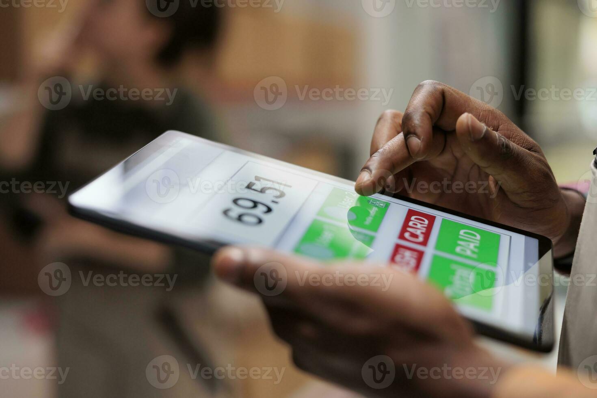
* **the tablet computer maximum length (cm):** 22
